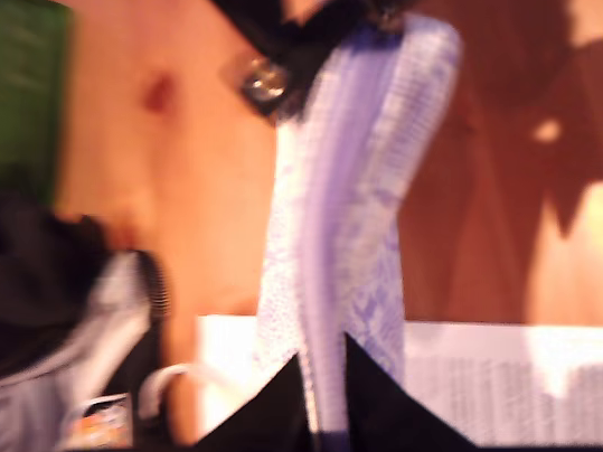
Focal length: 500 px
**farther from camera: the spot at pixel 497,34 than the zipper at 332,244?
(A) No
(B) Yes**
(B) Yes

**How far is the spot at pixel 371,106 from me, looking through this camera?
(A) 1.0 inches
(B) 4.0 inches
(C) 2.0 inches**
(B) 4.0 inches

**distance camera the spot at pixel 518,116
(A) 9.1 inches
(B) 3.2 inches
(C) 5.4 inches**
(A) 9.1 inches

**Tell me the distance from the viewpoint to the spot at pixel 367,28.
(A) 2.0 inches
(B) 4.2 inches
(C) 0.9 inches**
(B) 4.2 inches

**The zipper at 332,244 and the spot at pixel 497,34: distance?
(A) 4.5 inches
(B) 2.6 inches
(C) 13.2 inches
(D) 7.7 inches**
(D) 7.7 inches

